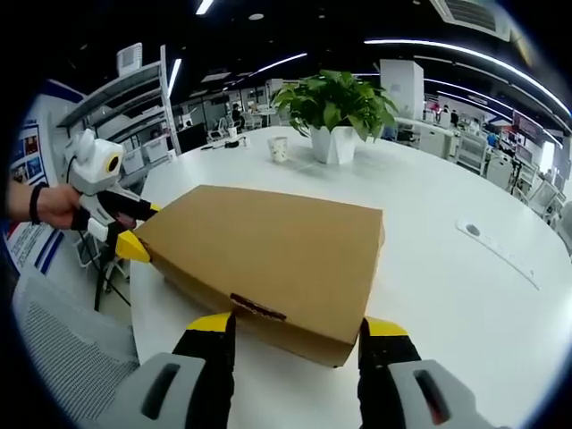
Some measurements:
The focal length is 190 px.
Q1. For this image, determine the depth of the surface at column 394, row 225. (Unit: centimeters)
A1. 31.0

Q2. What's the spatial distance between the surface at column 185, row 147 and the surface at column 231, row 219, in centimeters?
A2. 242.9

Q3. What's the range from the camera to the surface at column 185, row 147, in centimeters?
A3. 191.4

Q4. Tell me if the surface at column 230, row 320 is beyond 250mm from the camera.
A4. No

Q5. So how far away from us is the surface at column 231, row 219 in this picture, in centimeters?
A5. 16.6

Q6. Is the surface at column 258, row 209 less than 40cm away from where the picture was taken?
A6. Yes

